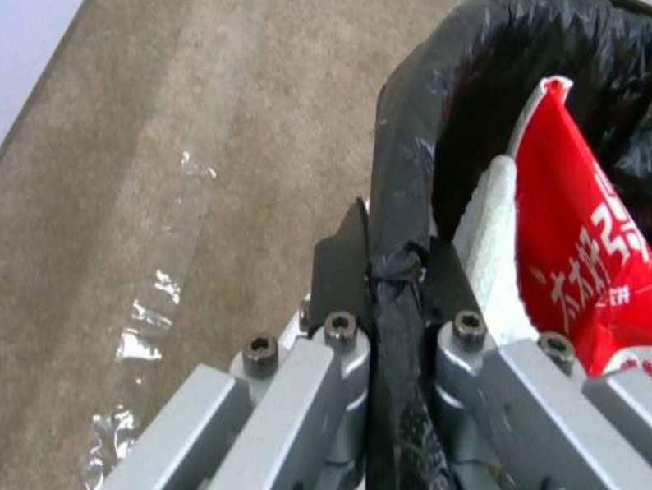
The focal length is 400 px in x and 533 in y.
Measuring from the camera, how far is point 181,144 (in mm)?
556

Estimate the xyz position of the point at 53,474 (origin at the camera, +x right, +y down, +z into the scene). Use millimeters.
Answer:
(-272, 172, 416)

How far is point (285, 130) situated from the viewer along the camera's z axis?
1.942 feet

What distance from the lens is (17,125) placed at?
1.696 ft

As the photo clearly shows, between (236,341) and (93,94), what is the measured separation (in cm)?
32.8

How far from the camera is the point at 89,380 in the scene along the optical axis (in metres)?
0.448

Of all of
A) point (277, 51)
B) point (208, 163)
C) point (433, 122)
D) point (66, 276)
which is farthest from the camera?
point (277, 51)

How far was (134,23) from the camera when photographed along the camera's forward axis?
0.606 metres

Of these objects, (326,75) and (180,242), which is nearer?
(180,242)

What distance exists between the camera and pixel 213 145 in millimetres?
564

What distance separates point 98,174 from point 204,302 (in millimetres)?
188

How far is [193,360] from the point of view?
0.472 meters

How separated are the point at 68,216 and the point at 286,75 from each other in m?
0.330

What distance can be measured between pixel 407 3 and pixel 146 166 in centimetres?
49.7

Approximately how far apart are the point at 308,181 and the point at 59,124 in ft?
1.081

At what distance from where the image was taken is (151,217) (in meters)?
0.516

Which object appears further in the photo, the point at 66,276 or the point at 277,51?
the point at 277,51

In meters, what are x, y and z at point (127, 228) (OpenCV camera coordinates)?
(-0.245, -0.016, 0.507)

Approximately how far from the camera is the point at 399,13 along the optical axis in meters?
0.710

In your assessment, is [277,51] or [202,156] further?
[277,51]

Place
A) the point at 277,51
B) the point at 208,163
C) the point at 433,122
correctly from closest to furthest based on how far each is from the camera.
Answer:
the point at 433,122 → the point at 208,163 → the point at 277,51

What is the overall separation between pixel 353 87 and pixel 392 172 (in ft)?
1.806

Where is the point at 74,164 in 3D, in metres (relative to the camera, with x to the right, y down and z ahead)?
(-0.320, -0.078, 0.521)
